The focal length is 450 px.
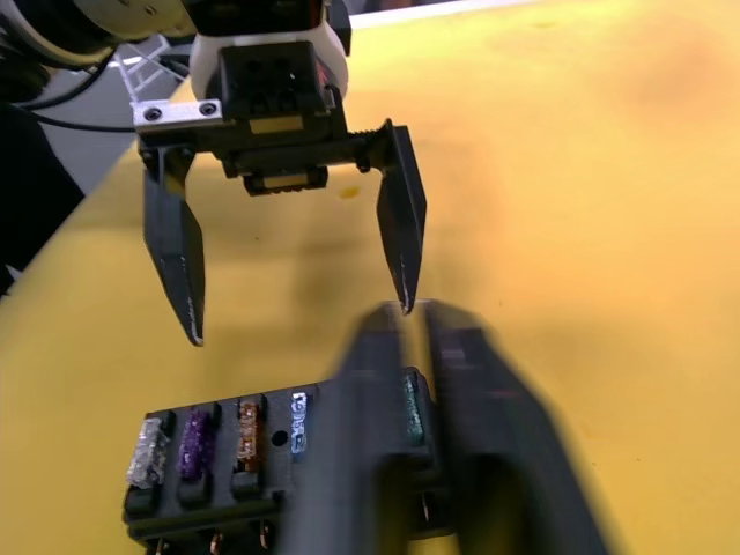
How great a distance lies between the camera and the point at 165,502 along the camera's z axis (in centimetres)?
11.2

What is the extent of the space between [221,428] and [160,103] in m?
0.112

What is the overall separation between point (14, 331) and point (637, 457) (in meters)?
0.279

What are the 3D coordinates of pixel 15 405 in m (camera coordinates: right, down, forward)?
(-0.152, 0.056, 0.191)

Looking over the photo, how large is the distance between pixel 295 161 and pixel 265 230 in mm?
77

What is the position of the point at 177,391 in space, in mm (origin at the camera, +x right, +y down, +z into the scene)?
(-79, 48, 184)

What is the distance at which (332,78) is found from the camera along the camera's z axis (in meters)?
0.175

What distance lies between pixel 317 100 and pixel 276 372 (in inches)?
4.18

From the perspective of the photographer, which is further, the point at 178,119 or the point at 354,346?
the point at 178,119

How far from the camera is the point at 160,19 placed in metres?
0.225

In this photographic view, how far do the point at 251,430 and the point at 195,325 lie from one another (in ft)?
0.146

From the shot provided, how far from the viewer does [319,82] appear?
0.159 meters

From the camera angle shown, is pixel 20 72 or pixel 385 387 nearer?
pixel 385 387

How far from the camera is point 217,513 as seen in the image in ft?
0.358

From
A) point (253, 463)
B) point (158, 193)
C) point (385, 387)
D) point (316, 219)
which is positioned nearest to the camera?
point (385, 387)

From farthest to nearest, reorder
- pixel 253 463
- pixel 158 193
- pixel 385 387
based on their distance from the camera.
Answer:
pixel 158 193, pixel 253 463, pixel 385 387

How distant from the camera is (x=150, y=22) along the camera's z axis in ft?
0.746

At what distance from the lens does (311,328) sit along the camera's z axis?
198 mm

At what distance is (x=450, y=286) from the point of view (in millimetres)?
204

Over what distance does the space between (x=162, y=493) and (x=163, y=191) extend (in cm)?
9.4

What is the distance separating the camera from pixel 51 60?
0.829 ft

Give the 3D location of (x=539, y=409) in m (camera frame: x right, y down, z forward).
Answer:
(0.025, 0.020, 0.067)

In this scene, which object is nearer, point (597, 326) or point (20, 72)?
point (597, 326)
